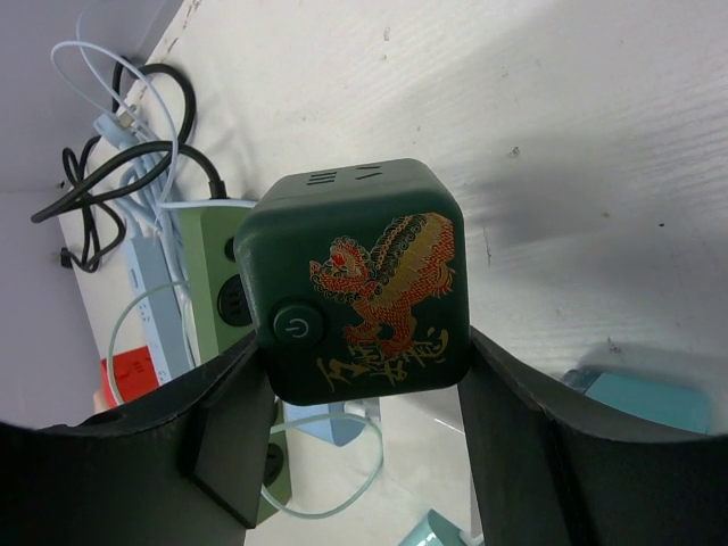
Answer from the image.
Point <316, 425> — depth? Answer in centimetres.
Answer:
26.4 cm.
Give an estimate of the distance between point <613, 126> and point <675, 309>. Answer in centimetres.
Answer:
6.3 cm.
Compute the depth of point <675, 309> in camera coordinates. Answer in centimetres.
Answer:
14.4 cm.
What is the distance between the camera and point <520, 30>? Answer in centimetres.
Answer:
15.8 cm.
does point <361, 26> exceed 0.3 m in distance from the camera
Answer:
No.
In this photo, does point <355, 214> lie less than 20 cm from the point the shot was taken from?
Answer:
Yes.
